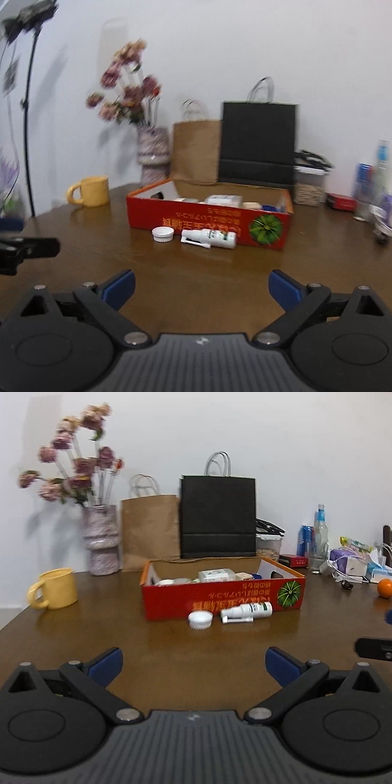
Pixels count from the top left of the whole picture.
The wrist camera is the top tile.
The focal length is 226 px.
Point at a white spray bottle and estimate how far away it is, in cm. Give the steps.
Pixel: (209, 237)
Endpoints: (181, 235), (236, 241)
Apparent span = sqrt((236 - 181)^2 + (241 - 235)^2) = 55 px
Real span: about 10.2 cm
Distance from the camera = focal length * real span / apparent span = 226 * 10.2 / 55 = 41.9 cm
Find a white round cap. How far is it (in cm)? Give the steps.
Pixel: (162, 234)
Endpoints: (152, 234), (173, 234)
Apparent span = 173 - 152 = 21 px
Real span: about 4.0 cm
Distance from the camera = focal length * real span / apparent span = 226 * 4.0 / 21 = 43.0 cm
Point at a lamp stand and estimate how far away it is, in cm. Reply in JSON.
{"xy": [25, 121], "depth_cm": 73.7}
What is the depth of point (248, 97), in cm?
74.0
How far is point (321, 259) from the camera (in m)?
0.361
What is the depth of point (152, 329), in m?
0.218
